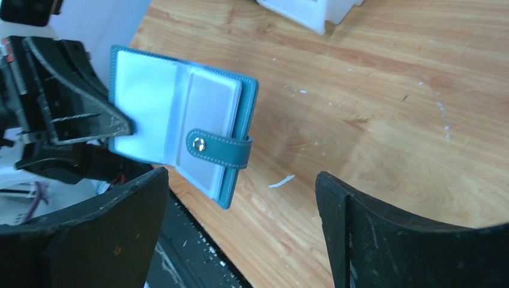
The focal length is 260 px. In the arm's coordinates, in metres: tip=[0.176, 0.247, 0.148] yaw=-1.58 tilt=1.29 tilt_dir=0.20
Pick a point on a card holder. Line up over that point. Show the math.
Card holder: at (186, 100)
Spot straight below the gripper: (327, 198)
Offset right in the picture ≈ -0.067 m
Offset up in the picture ≈ 0.073 m
Picture right, in the arm's axes = (cos(yaw), sin(yaw)) = (cos(-1.58), sin(-1.58)) = (-0.009, -1.000)
Picture up, in the arm's axes = (-sin(yaw), cos(yaw)) = (1.000, -0.009)
Move = offset right · picture right + offset up · picture up = -0.067 · (-0.009, -1.000) + 0.073 · (1.000, -0.009) = (0.074, 0.066) m
New position = tip + move = (0.176, 0.247) + (0.074, 0.066) = (0.250, 0.313) m
Distance to move = √(0.074² + 0.066²) = 0.099 m
Lined up before moving (within 0.02 m)? 0.099 ≥ 0.02, so no
